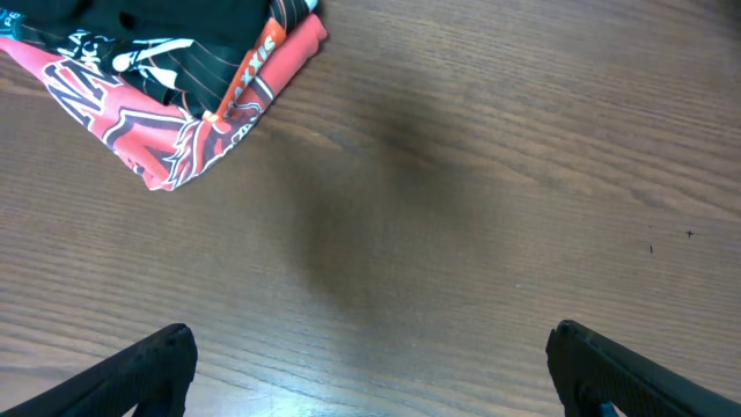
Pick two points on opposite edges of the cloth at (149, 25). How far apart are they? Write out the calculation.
Real size ≈ 15.3 cm
Edge pixels: (30, 25), (263, 25)
Size in pixels = 263 - 30 = 233 px
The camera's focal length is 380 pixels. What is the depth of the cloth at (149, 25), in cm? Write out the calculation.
Distance from the camera = focal length · real size / size in pixels = 380 · 15.3 / 233 = 25.0 cm
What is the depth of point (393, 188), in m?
0.29
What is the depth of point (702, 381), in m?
0.27
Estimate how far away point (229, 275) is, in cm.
26.6
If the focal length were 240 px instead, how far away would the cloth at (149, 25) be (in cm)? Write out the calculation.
Distance from the camera = focal length · real size / size in pixels = 240 · 15.3 / 233 = 15.8 cm
